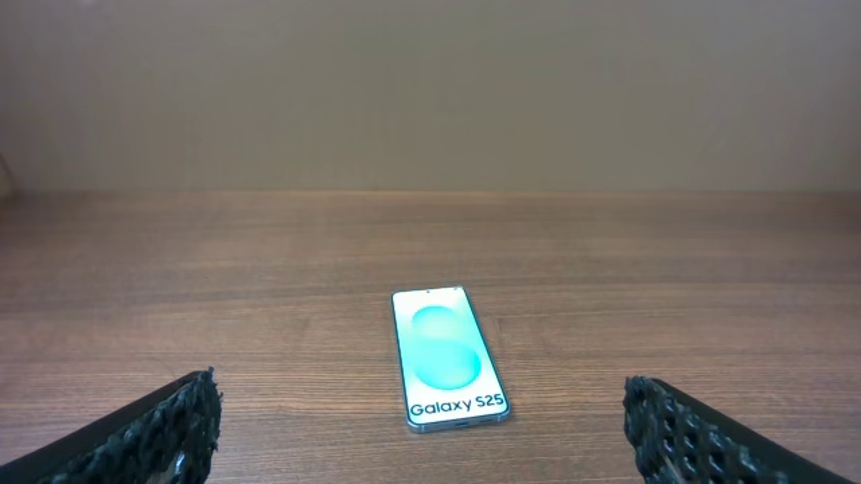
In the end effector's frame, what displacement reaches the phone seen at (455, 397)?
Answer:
Go 1.7 cm right, 15.4 cm down and 15.1 cm forward.
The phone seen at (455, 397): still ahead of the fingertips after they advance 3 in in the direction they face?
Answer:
yes
